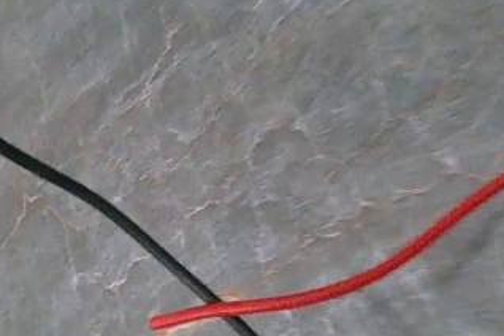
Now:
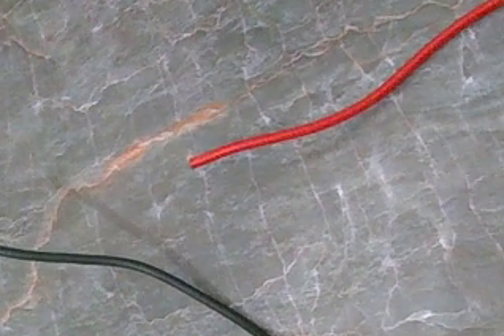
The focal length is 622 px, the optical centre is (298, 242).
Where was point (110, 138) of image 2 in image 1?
[139, 322]
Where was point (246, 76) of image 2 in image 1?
[261, 260]
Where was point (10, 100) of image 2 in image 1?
[52, 273]
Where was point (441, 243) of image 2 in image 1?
out of view
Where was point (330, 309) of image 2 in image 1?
out of view
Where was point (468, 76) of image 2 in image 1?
out of view
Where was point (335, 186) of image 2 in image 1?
out of view
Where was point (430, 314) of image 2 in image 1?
out of view
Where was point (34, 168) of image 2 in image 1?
out of view
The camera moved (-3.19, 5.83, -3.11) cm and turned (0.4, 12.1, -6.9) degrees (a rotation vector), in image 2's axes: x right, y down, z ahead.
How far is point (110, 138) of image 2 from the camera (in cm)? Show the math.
In image 1: (139, 322)
Lens distortion: small
Without the rotation = (139, 322) rotated by (-0.4, -12.1, 6.9) degrees = (-21, 304)
Disparity in y = 304 - 138 = 166 px
Pixels from centre = 304 - 242 = 62 px
Depth = (focal length × move down - pixels from centre × move ahead) / disparity = (622 × 5.83 - 62 × (-3.11)) / 166 = (3626.26 - (-192.82)) / 166 = 3819.08 / 166 = 23.0 cm
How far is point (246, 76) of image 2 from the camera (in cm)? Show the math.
In image 1: (261, 260)
Lens distortion: small
Without the rotation = (261, 260) rotated by (-0.4, -12.1, 6.9) degrees = (123, 252)
Disparity in y = 252 - 76 = 176 px
Pixels from centre = 252 - 242 = 10 px
Depth = (focal length × move down - pixels from centre × move ahead) / disparity = (622 × 5.83 - 10 × (-3.11)) / 176 = (3626.26 - (-31.1)) / 176 = 3657.36 / 176 = 20.8 cm
